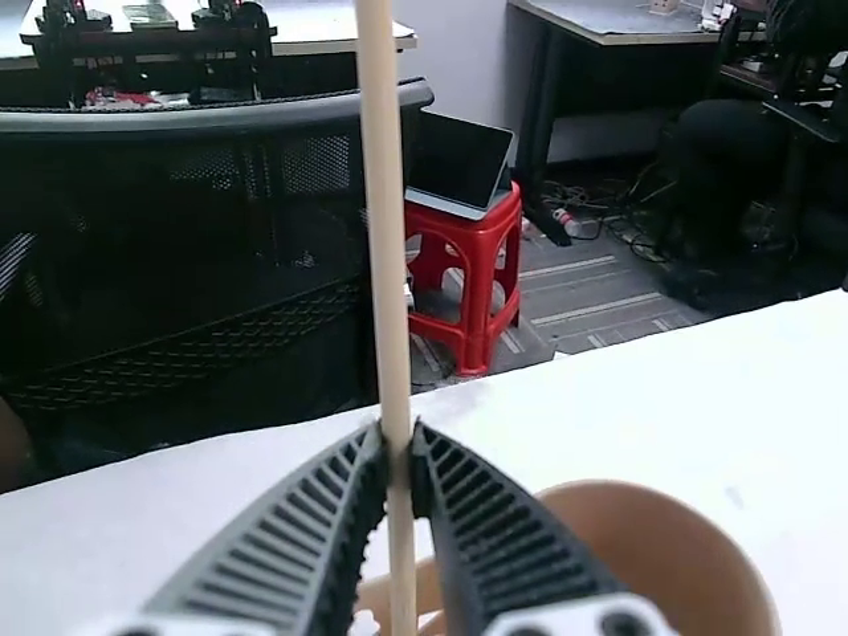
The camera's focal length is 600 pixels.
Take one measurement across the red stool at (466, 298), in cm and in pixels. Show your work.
Real size ~ 37.5 cm
Opposite edges: (463, 218), (470, 373)
Size in the image = sqrt((470 - 463)**2 + (373 - 218)**2) = 155 px
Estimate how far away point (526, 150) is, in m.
1.991
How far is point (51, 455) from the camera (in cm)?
69.5
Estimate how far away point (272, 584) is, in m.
0.081
